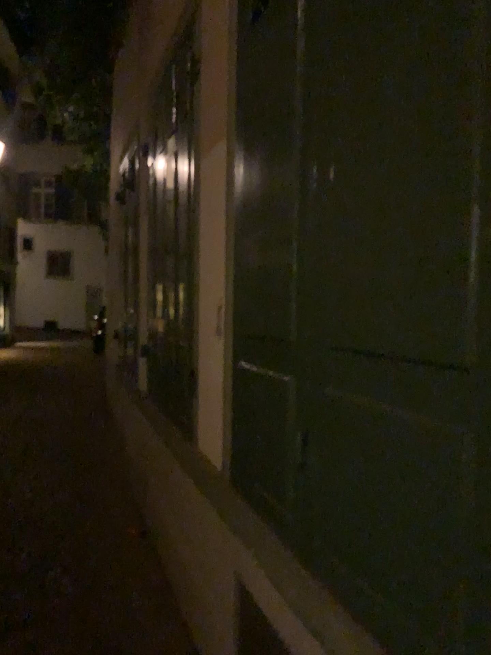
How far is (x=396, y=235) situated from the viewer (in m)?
1.05

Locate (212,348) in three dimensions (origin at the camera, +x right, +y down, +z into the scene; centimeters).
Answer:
(-13, 12, 231)

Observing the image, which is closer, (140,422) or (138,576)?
(138,576)

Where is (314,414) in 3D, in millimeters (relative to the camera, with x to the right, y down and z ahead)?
(176, 237, 1390)

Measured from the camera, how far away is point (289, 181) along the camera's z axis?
156 centimetres

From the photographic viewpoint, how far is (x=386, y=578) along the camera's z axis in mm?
1077

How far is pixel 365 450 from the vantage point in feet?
3.79

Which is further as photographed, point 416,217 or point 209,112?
point 209,112

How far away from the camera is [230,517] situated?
205cm

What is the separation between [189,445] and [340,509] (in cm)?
162

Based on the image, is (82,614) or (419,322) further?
(82,614)

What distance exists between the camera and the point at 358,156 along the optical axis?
3.91ft

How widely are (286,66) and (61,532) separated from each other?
327 cm

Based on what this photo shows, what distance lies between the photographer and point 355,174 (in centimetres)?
120

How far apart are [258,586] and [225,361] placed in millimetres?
813

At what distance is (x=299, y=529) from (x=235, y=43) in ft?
5.58

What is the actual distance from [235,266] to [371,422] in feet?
3.34

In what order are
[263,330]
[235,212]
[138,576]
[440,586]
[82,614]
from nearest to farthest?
[440,586] → [263,330] → [235,212] → [82,614] → [138,576]

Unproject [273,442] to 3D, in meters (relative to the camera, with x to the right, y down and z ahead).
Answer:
(0.09, 0.37, 1.65)

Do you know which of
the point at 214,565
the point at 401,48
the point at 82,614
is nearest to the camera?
the point at 401,48

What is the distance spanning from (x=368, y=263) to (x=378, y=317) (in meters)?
0.12

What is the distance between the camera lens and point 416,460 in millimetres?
991

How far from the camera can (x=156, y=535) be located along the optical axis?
3.34 meters
